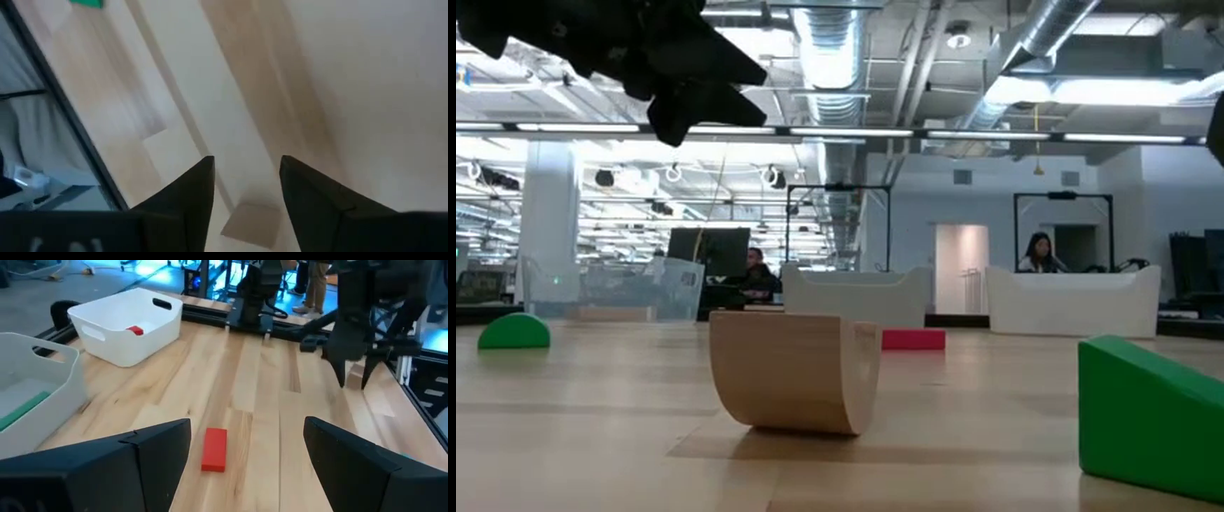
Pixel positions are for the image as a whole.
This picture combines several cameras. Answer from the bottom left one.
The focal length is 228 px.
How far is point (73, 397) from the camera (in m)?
0.319
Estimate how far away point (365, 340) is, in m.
0.323
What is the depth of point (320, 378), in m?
0.488
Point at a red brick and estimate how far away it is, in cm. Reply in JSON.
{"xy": [214, 448], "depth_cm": 30.3}
